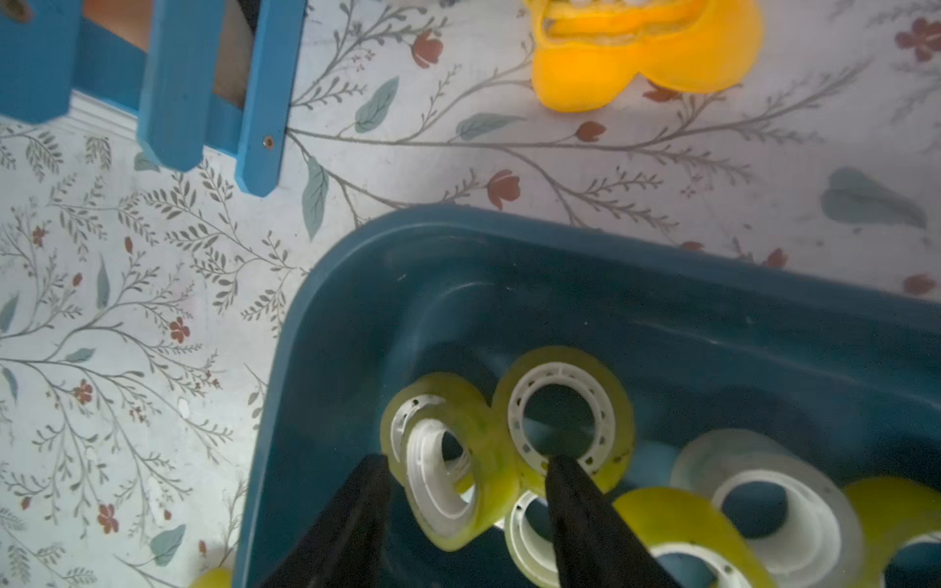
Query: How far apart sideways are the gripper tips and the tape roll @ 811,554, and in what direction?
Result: 111 millimetres right.
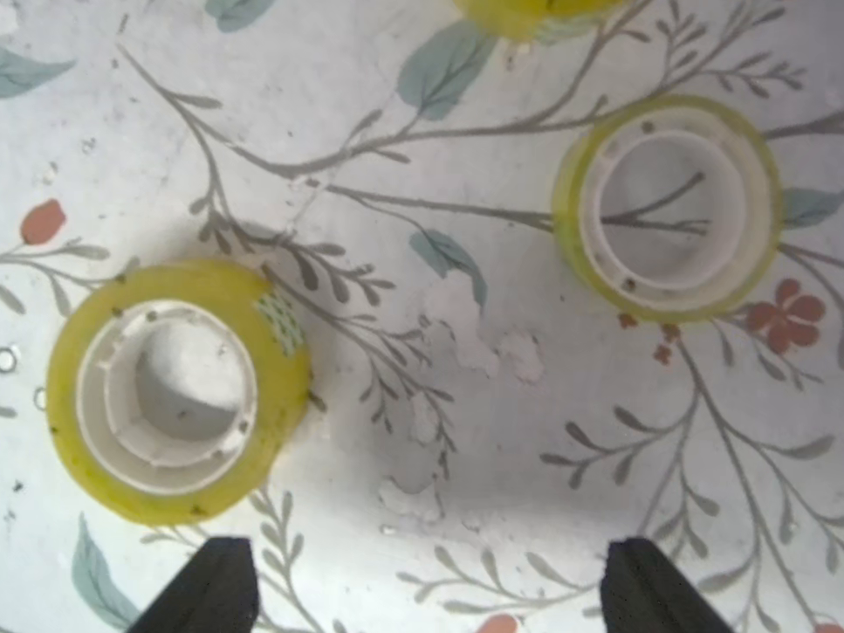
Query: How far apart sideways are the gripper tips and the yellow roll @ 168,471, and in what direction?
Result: 53 millimetres left.
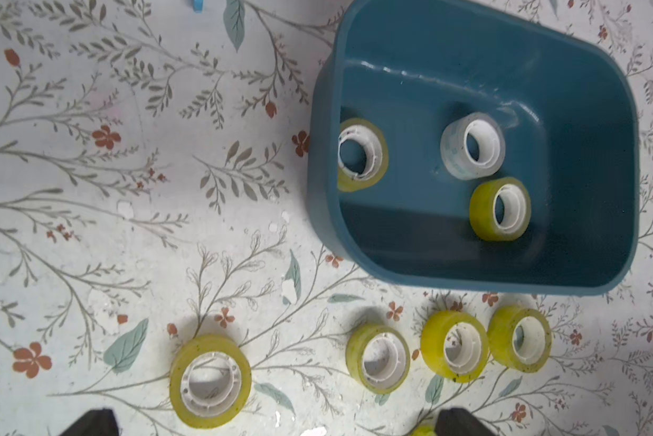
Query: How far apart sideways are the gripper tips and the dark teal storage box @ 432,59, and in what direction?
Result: 112 millimetres right.
